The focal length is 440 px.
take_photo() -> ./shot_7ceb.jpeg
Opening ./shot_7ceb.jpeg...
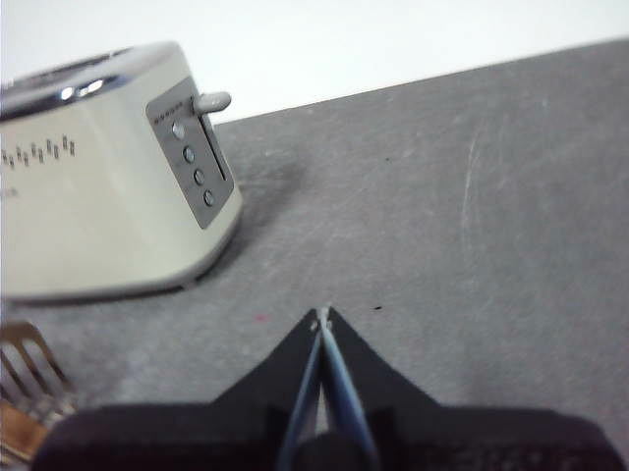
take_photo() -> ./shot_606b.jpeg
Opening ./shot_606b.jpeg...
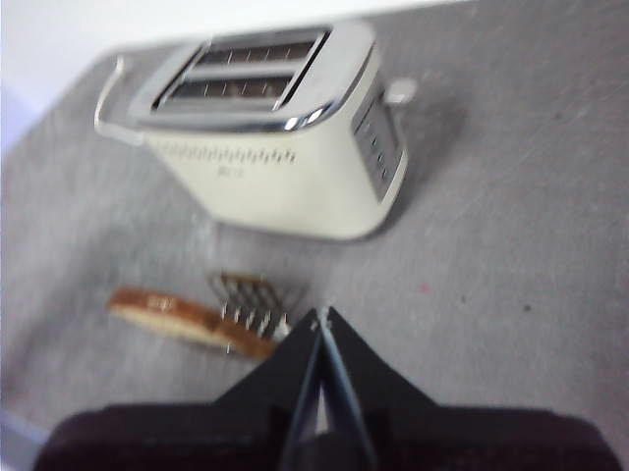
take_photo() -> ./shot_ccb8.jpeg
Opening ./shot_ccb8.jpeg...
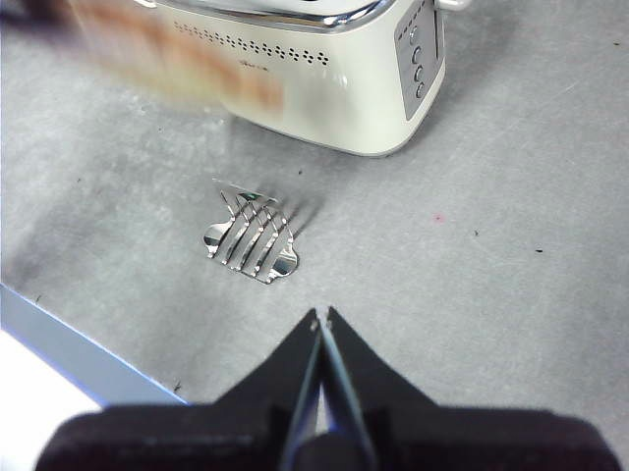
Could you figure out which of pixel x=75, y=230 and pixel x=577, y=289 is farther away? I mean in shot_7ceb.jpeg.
pixel x=75, y=230

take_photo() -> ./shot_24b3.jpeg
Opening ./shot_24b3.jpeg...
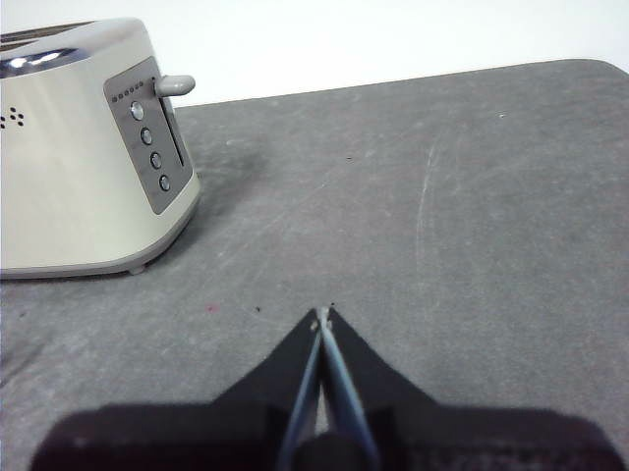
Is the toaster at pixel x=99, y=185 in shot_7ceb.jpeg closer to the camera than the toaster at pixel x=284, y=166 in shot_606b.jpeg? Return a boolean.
true

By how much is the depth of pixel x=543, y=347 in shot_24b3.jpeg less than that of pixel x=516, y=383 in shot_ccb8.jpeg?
3.5 inches

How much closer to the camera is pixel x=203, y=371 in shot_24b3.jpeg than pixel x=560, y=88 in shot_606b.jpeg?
9.4 inches

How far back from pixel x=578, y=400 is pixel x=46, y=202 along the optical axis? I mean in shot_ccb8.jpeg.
around 9.6 inches

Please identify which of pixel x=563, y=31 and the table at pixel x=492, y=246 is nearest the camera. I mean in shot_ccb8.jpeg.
the table at pixel x=492, y=246

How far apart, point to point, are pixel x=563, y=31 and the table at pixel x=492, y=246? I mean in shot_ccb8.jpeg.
around 10.4 inches

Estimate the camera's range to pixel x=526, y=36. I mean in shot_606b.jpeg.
around 23.3 inches

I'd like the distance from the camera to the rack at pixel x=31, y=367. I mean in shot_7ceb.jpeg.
around 12.4 inches

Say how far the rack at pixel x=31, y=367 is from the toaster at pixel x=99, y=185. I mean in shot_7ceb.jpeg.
around 5.4 inches

